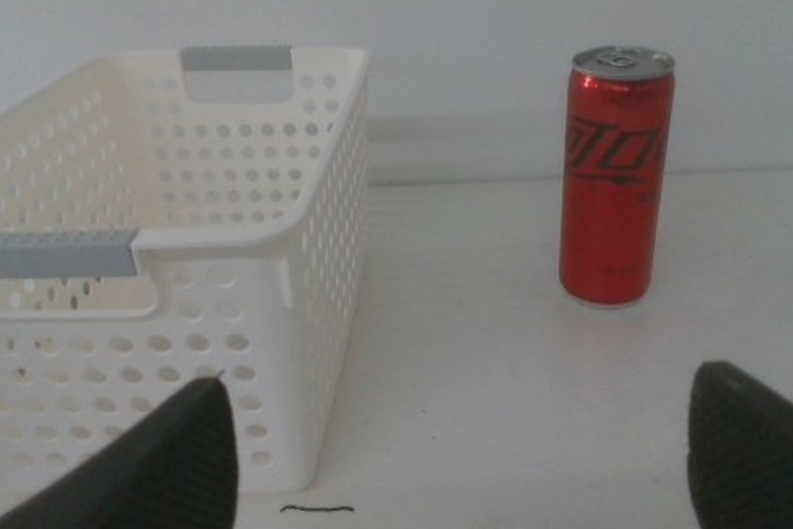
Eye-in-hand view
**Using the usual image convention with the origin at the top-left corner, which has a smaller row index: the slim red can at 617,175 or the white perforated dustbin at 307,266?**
the slim red can

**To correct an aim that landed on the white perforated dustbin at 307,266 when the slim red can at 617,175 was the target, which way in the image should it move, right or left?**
right

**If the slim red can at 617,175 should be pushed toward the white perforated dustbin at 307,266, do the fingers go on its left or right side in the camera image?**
right

